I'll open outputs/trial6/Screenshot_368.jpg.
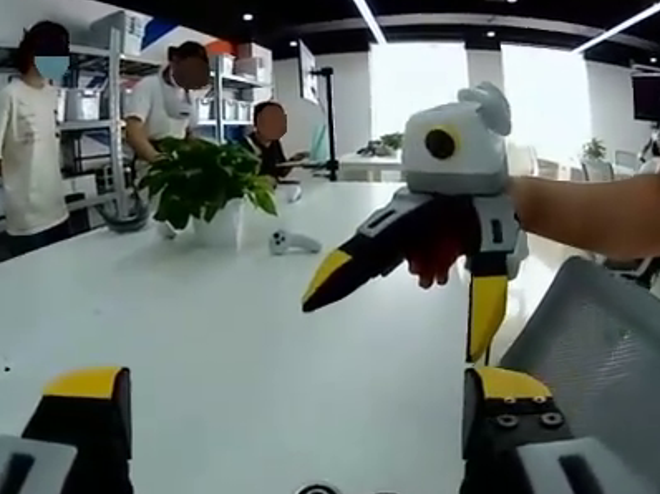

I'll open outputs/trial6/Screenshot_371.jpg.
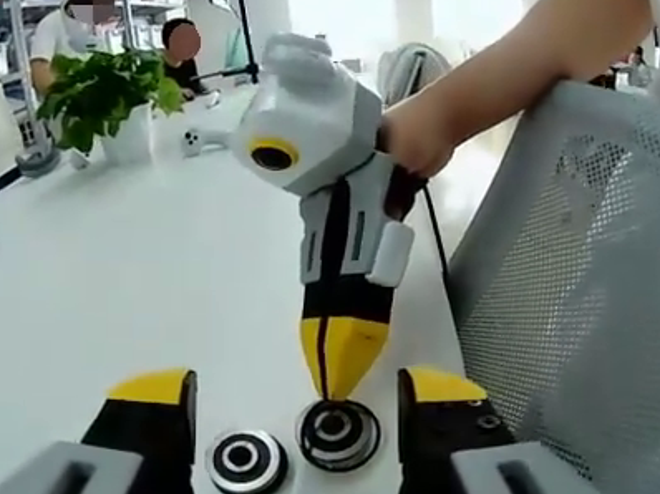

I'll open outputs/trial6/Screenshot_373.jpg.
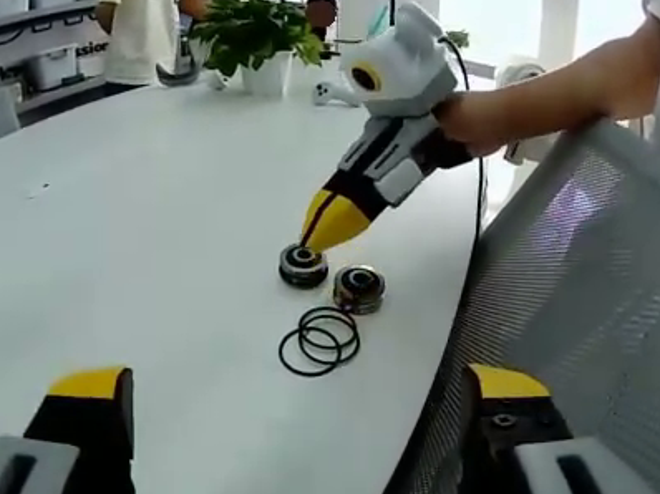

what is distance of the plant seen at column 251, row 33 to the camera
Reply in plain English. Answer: Roughly 75.0 cm from the viewpoint.
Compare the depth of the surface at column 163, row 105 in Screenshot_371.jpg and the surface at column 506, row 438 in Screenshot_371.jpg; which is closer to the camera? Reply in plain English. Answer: The closer one is the surface at column 506, row 438 in Screenshot_371.jpg.
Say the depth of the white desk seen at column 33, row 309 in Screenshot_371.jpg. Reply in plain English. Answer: That's 28.3 cm.
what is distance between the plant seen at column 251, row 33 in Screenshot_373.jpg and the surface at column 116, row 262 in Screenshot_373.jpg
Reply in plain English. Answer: About 71.4 cm, straight-line.
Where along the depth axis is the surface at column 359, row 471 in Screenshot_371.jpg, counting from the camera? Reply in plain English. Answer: The camera is 16.5 cm from the surface at column 359, row 471 in Screenshot_371.jpg.
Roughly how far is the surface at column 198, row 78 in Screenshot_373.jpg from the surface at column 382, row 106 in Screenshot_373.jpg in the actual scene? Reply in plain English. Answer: Around 112.7 cm, point to point.
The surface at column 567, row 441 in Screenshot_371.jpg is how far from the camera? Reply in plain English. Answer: Close to 14.2 cm.
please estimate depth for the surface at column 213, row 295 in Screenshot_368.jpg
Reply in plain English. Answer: I'd estimate 61.9 cm.
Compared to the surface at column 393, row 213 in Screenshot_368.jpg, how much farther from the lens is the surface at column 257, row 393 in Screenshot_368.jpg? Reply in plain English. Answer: My estimate is 12.1 cm.
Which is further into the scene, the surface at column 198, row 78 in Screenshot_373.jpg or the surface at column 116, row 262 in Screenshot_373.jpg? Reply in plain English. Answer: The farther one is the surface at column 198, row 78 in Screenshot_373.jpg.
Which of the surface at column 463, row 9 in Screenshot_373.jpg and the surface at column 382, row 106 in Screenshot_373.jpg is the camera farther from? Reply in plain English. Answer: The surface at column 463, row 9 in Screenshot_373.jpg is more distant.
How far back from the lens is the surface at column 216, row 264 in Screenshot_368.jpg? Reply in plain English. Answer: I'd say 77.8 cm.
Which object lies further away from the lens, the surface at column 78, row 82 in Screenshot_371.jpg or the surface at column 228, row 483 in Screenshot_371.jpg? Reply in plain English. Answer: The surface at column 78, row 82 in Screenshot_371.jpg is deeper.
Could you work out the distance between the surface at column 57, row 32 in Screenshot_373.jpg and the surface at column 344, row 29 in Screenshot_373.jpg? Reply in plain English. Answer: About 441.6 cm, straight-line.
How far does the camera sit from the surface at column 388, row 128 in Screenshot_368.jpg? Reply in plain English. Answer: 535.2 cm, roughly.
